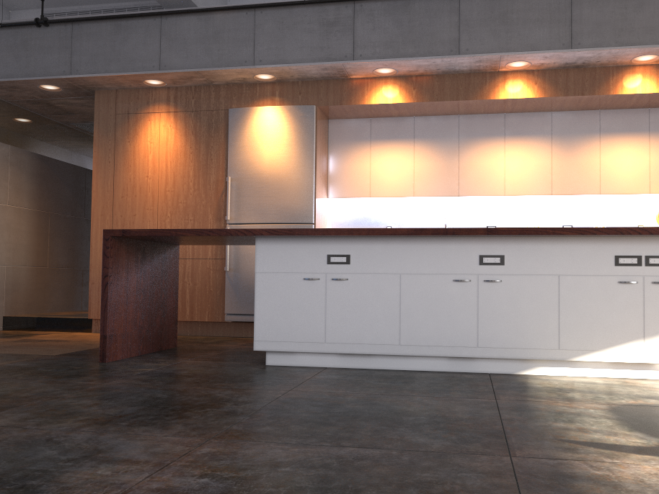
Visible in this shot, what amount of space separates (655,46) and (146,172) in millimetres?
5194

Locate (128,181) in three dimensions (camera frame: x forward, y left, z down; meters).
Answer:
(7.12, 2.21, -0.72)

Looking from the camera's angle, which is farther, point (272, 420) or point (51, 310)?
point (51, 310)

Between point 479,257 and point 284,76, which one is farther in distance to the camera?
point 284,76

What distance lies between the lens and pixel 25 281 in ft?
25.6

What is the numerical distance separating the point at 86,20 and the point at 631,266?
18.8ft

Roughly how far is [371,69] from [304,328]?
307cm

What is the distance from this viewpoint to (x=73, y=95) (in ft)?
24.6

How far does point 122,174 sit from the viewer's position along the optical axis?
714 centimetres

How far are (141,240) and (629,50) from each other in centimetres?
457

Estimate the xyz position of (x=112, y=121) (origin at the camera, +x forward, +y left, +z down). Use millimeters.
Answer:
(7199, 2409, -1399)

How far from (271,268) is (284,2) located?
3.05 m

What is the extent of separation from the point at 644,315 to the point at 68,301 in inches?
283

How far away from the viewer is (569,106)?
21.5 feet

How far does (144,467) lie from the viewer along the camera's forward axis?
2046 millimetres

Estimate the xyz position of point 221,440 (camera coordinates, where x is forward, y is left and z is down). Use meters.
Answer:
(2.40, 0.40, 0.73)

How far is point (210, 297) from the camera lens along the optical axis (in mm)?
6844

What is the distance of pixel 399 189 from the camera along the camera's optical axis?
7.03 m

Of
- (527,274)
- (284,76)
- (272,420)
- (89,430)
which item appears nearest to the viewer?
(89,430)

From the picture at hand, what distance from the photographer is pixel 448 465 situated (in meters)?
2.08

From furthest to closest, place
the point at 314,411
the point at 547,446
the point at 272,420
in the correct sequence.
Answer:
the point at 314,411, the point at 272,420, the point at 547,446

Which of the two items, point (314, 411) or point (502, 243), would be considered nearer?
point (314, 411)

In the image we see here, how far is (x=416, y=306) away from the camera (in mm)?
4289
